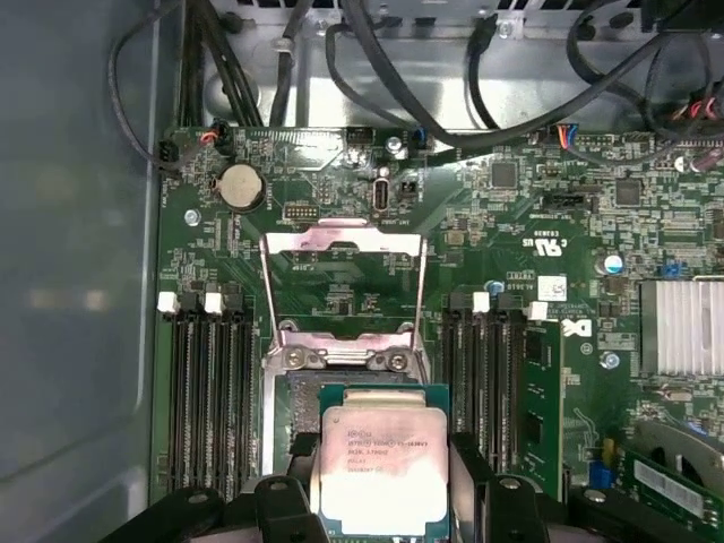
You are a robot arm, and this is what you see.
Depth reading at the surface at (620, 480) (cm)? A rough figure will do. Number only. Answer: 18
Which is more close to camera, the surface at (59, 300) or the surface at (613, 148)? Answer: surface at (59, 300)
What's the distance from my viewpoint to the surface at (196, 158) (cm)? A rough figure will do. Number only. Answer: 21
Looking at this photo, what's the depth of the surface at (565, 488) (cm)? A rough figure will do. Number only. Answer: 19
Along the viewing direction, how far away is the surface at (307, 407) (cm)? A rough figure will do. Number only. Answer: 20
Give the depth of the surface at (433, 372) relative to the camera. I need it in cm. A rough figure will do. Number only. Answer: 20
